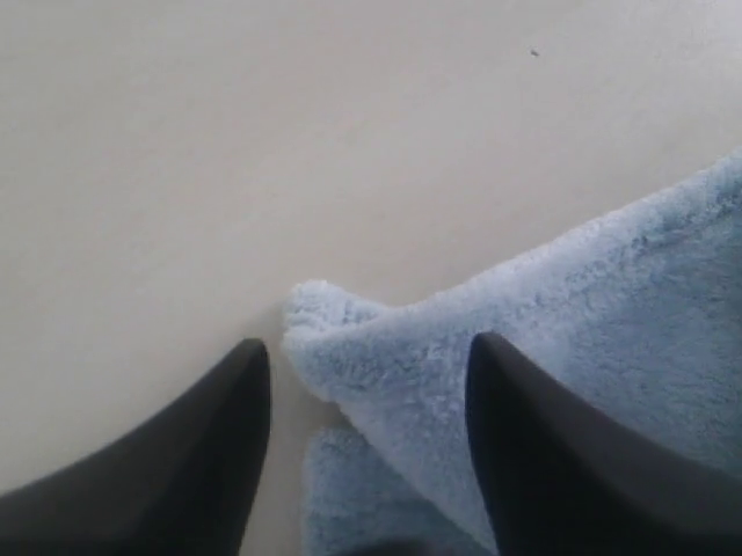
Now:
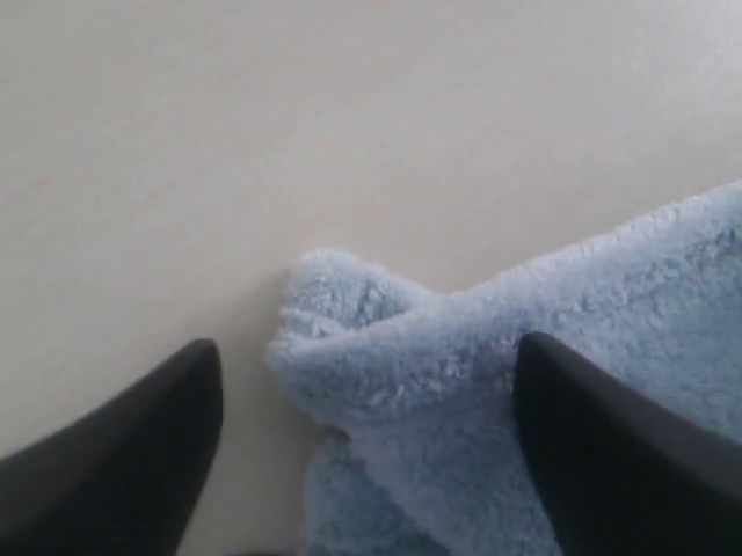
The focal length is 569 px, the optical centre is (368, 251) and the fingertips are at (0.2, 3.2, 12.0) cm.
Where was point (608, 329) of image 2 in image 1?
[554, 321]
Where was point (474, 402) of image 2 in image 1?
[448, 380]
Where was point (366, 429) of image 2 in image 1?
[361, 403]
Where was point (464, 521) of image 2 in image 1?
[440, 477]
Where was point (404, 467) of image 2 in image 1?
[390, 433]
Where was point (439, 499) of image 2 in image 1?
[419, 458]
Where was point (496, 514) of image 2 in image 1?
[465, 469]
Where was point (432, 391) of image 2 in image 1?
[413, 373]
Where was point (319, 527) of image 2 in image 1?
[315, 499]
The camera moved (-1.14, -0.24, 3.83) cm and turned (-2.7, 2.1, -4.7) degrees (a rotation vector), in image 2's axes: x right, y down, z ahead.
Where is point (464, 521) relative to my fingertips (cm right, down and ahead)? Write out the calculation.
Same point in image 1: (440, 477)
Lens distortion: small
With the camera's turn undone = (440, 477) rotated by (2.7, -2.1, 4.7) degrees = (401, 450)
Parallax in y = 450 - 521 = -71 px
Pixels from centre = 450 - 251 = 199 px
Depth = (focal length · move down - pixels from centre · move ahead) / parallax = (569 · (-0.24) - 199 · 3.83) / (-71) = (-136.56 - 762.17) / (-71) = -898.73 / (-71) = 12.7 cm
Right of the camera = (x - centre x) · depth / focal length = (464 - 368) · 12.7 / 569 = 2.1 cm
Down from the camera = (y - centre y) · depth / focal length = (521 - 251) · 12.7 / 569 = 6.0 cm
From the fingertips = (right, down, depth) - fingertips = (2.1, 6.0, 12.7) - (0.2, 3.2, 12.0) = (1.9, 2.8, 0.7) cm
If I closed now, would that point be between the fingertips? no
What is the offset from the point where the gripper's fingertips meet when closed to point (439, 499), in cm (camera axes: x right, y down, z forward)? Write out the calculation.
Same point in image 1: (419, 458)
Lens distortion: small
With the camera's turn undone = (419, 458) rotated by (2.7, -2.1, 4.7) degrees = (382, 430)
Parallax in y = 430 - 499 = -69 px
Pixels from centre = 430 - 251 = 179 px
Depth = (focal length · move down - pixels from centre · move ahead) / parallax = (569 · (-0.24) - 179 · 3.83) / (-69) = (-136.56 - 685.57) / (-69) = -822.13 / (-69) = 11.9 cm
Right of the camera = (x - centre x) · depth / focal length = (439 - 368) · 11.9 / 569 = 1.5 cm
Down from the camera = (y - centre y) · depth / focal length = (499 - 251) · 11.9 / 569 = 5.2 cm
From the fingertips = (right, down, depth) - fingertips = (1.5, 5.2, 11.9) - (0.2, 3.2, 12.0) = (1.3, 2.0, -0.1) cm
If I closed now, would that point be between the fingertips? no
